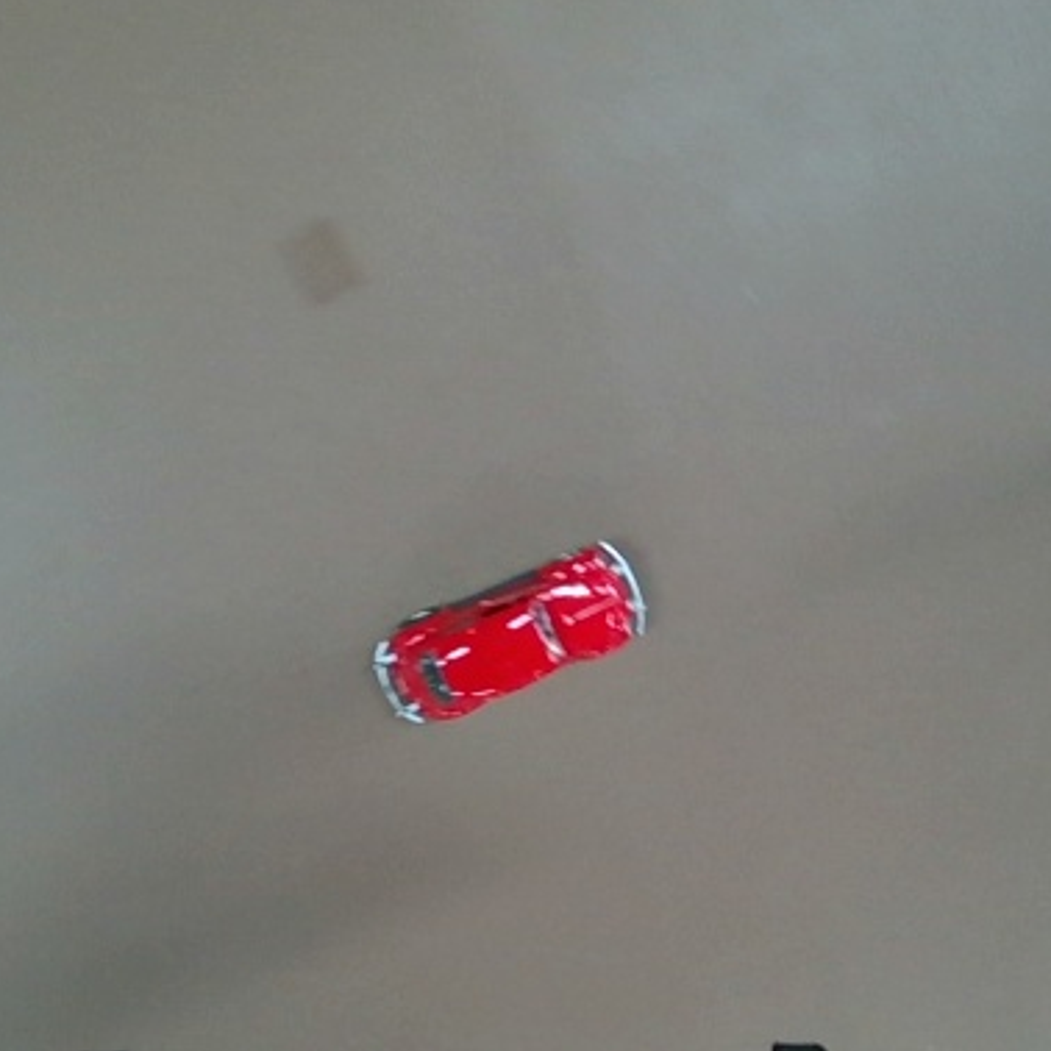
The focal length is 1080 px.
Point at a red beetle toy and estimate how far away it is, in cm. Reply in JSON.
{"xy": [457, 657], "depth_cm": 45.0}
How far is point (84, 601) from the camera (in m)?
0.465
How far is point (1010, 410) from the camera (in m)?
0.467
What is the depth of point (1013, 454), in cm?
47.2
